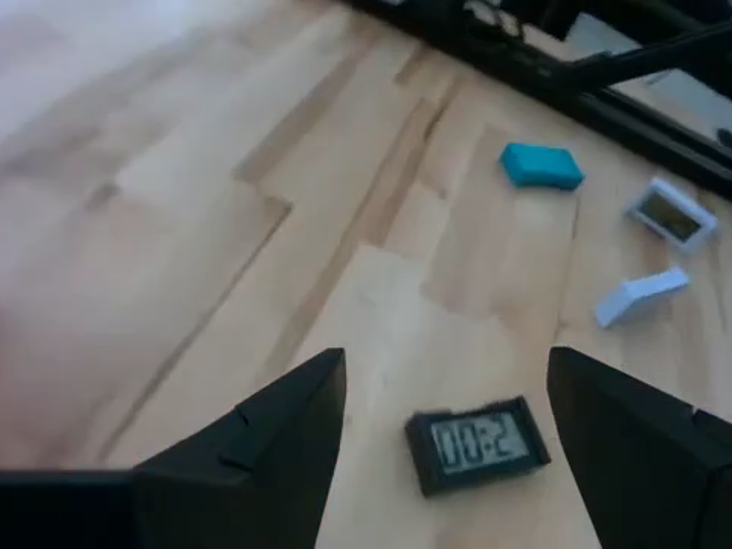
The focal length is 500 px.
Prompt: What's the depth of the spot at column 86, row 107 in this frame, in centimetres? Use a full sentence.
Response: Seen from the camera, the spot at column 86, row 107 lies at a depth of 29.9 cm.

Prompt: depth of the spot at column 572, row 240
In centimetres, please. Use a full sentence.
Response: The distance between the lens and the spot at column 572, row 240 is 35.6 cm.

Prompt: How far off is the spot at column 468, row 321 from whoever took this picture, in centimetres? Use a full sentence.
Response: From the lens, the spot at column 468, row 321 is about 28.0 cm away.

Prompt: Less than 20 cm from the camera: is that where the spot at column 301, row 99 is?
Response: No.

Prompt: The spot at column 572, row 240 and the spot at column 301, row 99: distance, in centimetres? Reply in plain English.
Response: Straight-line distance, the spot at column 572, row 240 to the spot at column 301, row 99: 22.4 cm.

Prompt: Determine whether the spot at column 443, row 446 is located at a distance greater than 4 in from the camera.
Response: Yes.

